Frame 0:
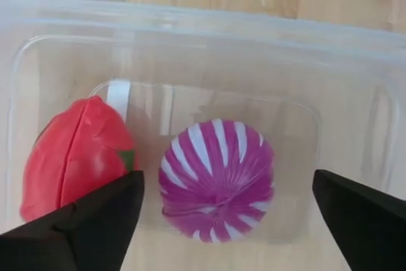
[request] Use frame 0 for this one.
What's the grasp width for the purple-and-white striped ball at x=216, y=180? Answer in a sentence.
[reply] I'd put it at 50 mm.
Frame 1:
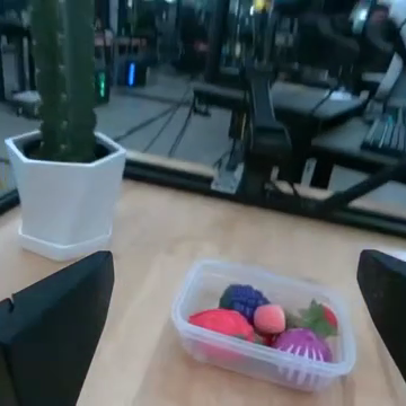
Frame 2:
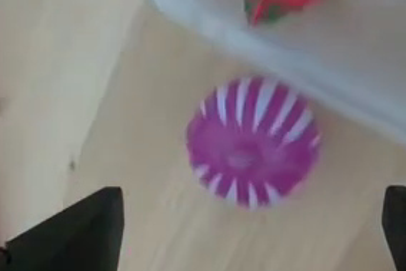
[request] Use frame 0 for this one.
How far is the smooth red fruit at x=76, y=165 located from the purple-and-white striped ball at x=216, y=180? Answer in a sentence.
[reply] The distance is about 56 mm.
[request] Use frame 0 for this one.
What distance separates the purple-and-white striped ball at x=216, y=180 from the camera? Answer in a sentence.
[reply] The camera is 103 mm from the purple-and-white striped ball at x=216, y=180.
